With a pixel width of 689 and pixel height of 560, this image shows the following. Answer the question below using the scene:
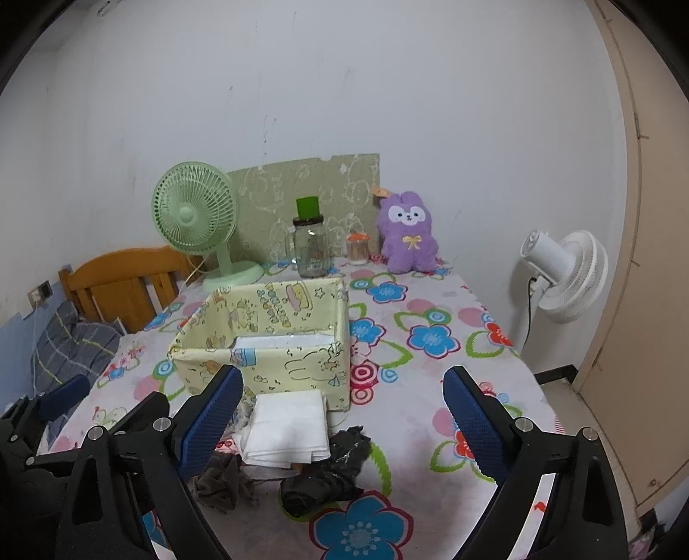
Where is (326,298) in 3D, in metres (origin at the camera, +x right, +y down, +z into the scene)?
(-0.022, 0.005, 0.371)

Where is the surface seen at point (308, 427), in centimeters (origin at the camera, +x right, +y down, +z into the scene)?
(-2.8, 10.8, 19.7)

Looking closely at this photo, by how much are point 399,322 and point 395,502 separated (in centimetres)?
29.0

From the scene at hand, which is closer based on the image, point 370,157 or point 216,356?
point 216,356

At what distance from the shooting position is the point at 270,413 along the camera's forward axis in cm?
20.9

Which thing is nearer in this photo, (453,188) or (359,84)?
(359,84)

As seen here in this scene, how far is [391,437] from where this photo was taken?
9.49 inches

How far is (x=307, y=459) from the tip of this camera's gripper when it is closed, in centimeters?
10.3

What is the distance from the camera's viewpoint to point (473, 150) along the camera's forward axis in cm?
59.1

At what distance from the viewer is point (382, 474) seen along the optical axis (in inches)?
8.04

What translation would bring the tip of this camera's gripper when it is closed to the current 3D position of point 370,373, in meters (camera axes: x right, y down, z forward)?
(0.034, 0.064, 0.200)

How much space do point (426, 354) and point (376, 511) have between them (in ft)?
0.735

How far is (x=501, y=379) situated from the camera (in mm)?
284

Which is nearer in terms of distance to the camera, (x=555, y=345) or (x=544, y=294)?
(x=544, y=294)

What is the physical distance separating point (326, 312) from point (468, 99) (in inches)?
27.13

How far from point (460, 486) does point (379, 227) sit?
0.570 m

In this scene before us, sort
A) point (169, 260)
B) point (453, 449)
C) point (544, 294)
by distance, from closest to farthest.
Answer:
1. point (453, 449)
2. point (544, 294)
3. point (169, 260)

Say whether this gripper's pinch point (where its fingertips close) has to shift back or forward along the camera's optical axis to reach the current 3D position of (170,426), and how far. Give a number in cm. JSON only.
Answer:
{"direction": "back", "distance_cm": 6.6}

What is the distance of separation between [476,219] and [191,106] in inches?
35.56

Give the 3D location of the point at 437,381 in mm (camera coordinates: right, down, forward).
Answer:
(117, 107, 303)

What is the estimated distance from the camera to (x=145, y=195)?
25.40 inches

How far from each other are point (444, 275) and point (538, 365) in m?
0.857

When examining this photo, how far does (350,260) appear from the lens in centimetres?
67.7

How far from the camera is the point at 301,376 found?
0.246m

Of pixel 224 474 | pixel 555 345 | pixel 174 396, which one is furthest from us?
pixel 555 345

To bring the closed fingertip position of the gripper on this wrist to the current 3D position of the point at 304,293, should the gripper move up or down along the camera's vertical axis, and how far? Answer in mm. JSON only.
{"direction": "up", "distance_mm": 39}

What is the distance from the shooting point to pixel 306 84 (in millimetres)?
525
